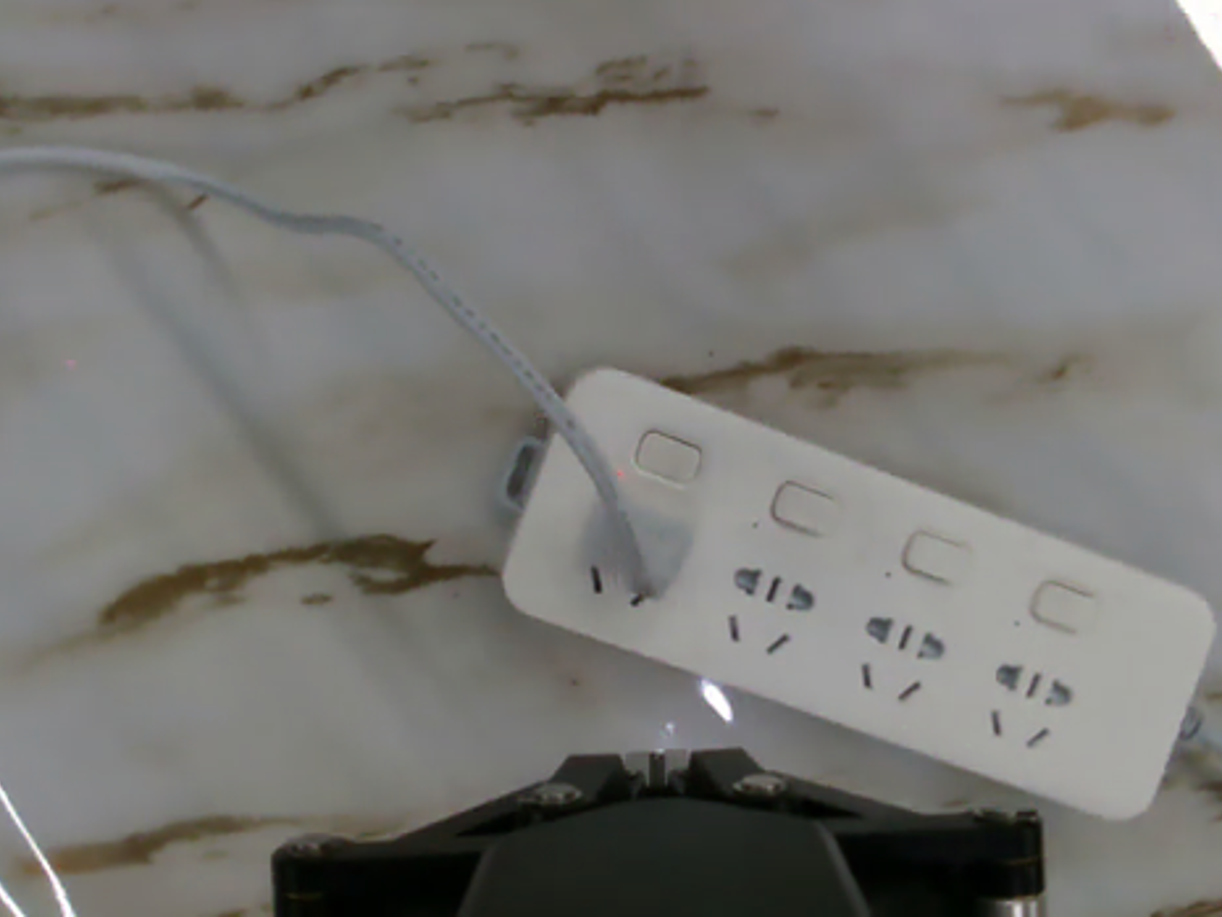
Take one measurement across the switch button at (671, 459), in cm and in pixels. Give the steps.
Actual size ~ 1.8 cm
Edge pixels: (637, 447), (696, 468)
Apparent size = sqrt((696 - 637)**2 + (468 - 447)**2) = 63 px
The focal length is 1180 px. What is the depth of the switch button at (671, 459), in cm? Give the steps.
Depth = focal length * actual size / apparent size = 1180 * 1.8 / 63 = 33.7 cm
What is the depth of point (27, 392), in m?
0.332
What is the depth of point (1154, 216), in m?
0.380
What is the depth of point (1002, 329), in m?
0.374
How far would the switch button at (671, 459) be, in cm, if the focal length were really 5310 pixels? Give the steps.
Depth = focal length * actual size / apparent size = 5310 * 1.8 / 63 = 151.7 cm
